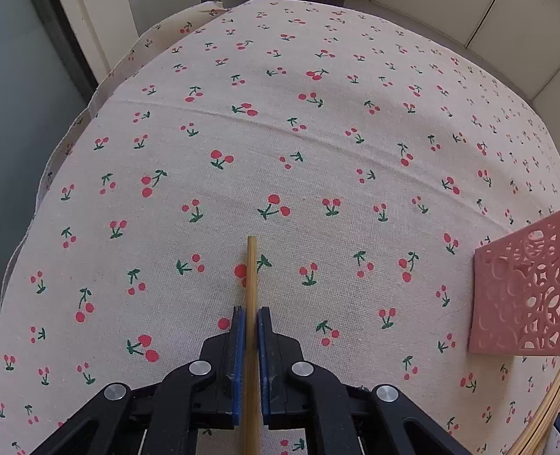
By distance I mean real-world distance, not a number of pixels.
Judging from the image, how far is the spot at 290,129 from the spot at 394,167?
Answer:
7.0 centimetres
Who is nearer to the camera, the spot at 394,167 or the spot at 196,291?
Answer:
The spot at 196,291
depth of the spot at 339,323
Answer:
12.4 centimetres
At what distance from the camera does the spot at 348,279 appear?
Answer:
13.2 centimetres
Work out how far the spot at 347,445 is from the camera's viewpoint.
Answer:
4.5 centimetres
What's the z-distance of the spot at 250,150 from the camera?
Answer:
15.3 centimetres
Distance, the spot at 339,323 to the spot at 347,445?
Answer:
8.0 centimetres
